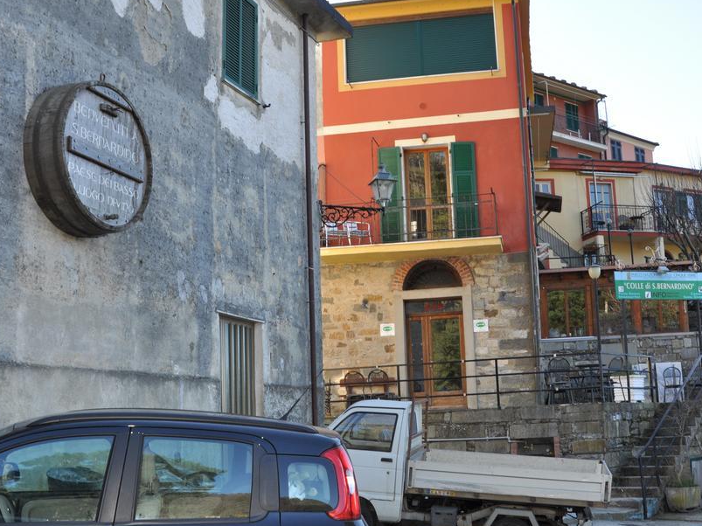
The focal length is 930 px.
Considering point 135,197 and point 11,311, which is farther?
point 135,197

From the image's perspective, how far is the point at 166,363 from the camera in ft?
30.9

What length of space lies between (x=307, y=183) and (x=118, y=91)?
14.7 feet

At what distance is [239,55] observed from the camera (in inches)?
456

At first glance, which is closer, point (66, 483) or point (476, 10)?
point (66, 483)

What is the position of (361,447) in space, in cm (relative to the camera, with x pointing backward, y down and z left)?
(-1076, 214, -12)

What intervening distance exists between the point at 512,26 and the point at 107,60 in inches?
542

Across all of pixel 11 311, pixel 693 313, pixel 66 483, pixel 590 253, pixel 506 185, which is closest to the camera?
pixel 66 483

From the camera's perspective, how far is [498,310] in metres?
20.1

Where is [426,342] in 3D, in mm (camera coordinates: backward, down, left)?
(-20860, 1775, -1687)

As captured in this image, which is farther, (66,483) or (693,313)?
(693,313)

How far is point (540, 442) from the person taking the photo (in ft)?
56.2

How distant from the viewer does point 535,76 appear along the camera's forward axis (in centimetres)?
4433

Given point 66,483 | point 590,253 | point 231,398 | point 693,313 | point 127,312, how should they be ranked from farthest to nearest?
1. point 590,253
2. point 693,313
3. point 231,398
4. point 127,312
5. point 66,483

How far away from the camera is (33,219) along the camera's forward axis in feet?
25.6

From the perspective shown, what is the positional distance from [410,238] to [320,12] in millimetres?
8272

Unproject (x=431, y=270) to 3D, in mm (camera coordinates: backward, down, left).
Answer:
(-21184, 169, -1832)

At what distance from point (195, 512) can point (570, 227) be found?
36065 mm

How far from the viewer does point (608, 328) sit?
2735 cm

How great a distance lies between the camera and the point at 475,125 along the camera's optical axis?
68.3 feet

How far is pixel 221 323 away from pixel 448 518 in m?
3.40

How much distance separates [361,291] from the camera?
20920 mm

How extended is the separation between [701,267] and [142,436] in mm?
27470
